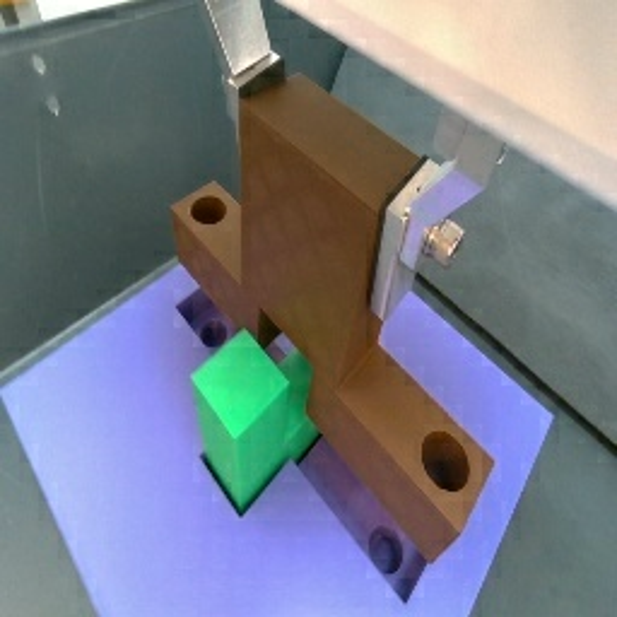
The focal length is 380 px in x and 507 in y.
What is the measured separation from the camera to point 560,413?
0.298m

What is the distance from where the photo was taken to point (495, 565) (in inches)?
9.23

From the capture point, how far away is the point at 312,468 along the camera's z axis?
0.720ft

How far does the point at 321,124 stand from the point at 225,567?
5.84 inches

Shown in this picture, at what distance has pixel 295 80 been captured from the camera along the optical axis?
141 millimetres

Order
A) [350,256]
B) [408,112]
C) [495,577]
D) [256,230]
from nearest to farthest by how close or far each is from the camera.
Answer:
[350,256] < [256,230] < [495,577] < [408,112]

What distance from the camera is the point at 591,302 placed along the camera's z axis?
28.9 centimetres

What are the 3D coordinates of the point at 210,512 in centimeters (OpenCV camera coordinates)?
(-4.4, 7.5, 18.2)

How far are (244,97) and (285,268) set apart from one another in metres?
0.048

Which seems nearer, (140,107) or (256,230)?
(256,230)

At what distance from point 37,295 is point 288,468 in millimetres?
212

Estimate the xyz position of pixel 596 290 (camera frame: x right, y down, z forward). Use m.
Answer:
(0.228, -0.010, 0.288)

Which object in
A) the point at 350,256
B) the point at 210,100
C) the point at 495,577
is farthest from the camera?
the point at 210,100

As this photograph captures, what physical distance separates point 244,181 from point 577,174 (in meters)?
0.107

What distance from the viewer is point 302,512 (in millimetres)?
187

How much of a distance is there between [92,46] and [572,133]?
0.291 meters

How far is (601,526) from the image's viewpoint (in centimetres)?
25.4

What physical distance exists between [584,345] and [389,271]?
26.0cm

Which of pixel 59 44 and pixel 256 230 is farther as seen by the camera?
pixel 59 44

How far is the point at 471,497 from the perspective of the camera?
13.7cm

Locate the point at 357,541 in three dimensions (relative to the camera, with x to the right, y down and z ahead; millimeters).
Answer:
(30, 94, 201)

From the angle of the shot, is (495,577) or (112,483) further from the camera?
(495,577)

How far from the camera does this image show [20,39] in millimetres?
229
